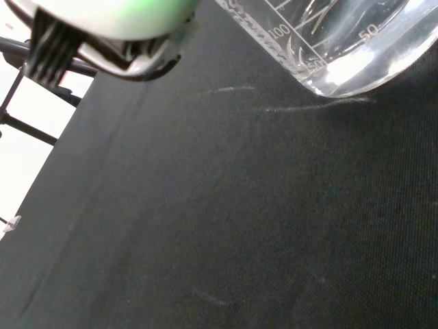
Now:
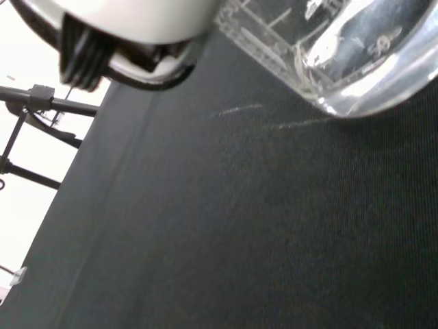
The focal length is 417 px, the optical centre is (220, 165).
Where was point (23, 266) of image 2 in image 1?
[17, 215]
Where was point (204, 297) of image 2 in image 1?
[185, 252]
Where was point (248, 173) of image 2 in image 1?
[234, 149]
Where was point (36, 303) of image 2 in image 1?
[29, 249]
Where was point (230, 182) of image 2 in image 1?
[218, 155]
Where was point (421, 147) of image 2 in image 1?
[376, 140]
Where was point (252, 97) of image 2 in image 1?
[246, 79]
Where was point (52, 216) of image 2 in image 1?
[47, 170]
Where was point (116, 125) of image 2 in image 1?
[115, 89]
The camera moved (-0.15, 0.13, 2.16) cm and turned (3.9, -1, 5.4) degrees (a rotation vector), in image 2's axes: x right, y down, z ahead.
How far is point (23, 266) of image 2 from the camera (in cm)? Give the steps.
In image 1: (17, 215)
Lens distortion: small
With the camera's turn undone = (17, 215) rotated by (-3.9, 1, -5.4) degrees = (30, 262)
Disparity in x = 30 - 23 = 7 px, too small to triangulate
Depth by eye ≈ 48.8 cm
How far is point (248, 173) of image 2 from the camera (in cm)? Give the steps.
In image 1: (234, 149)
Lens distortion: small
With the camera's turn undone = (234, 149) rotated by (-3.9, 1, -5.4) degrees = (241, 176)
Disparity in x = 241 - 248 = -7 px, too small to triangulate
Depth by eye ≈ 17.5 cm
